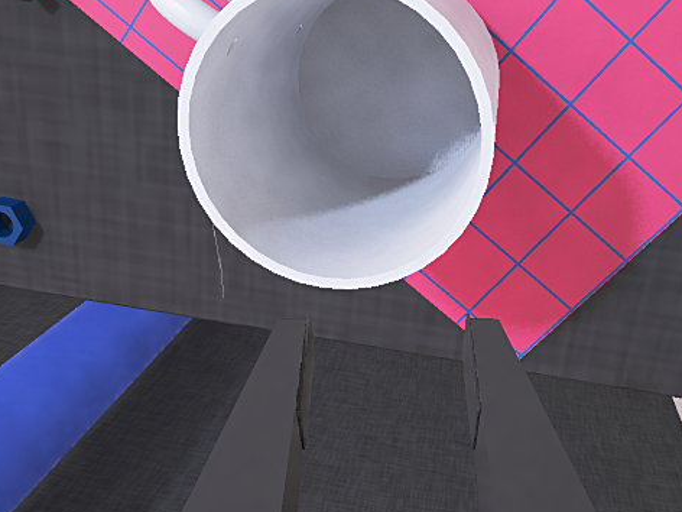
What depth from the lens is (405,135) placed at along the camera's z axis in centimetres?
28.4

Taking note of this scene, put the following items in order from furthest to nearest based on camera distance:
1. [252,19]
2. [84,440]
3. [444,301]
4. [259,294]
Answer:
1. [84,440]
2. [259,294]
3. [444,301]
4. [252,19]

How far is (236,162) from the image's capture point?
217 millimetres

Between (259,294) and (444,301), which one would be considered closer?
(444,301)

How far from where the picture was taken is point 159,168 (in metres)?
0.319

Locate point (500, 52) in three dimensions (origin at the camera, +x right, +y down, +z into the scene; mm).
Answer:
(61, -78, 268)

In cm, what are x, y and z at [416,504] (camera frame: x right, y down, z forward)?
(7.4, 24.0, 68.9)

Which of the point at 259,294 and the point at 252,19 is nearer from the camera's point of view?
the point at 252,19

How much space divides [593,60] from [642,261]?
85 millimetres

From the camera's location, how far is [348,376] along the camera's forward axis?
89.2 cm

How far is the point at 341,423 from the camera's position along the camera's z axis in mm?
803

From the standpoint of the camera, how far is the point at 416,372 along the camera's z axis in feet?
2.989

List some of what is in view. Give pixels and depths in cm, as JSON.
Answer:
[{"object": "nut", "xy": [0, 227], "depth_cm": 34.4}, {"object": "mug", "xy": [333, 114], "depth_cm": 28.7}]

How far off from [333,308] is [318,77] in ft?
0.343

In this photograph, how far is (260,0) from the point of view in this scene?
178 millimetres

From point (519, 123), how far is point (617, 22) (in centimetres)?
5.1

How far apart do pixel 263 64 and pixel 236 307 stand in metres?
0.135

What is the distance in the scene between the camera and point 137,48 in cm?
30.0
